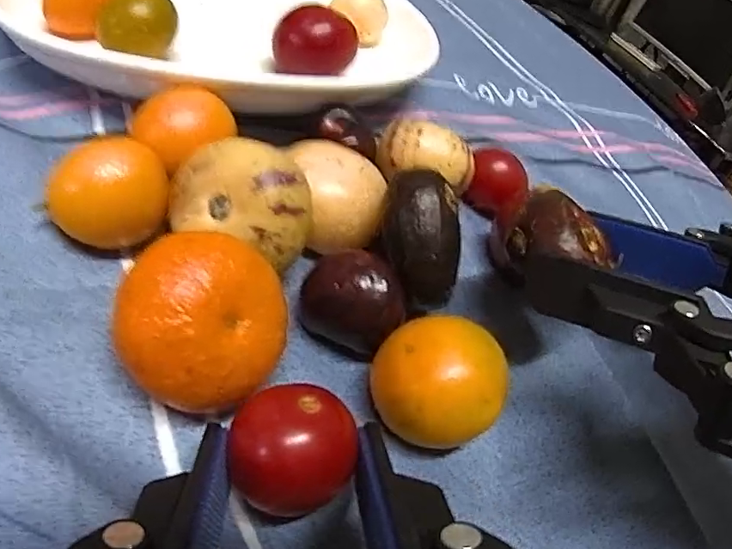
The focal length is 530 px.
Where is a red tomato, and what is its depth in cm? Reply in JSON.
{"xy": [292, 449], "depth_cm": 10.7}
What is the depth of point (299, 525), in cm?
12.3
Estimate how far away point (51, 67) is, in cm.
19.1
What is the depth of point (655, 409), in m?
0.17
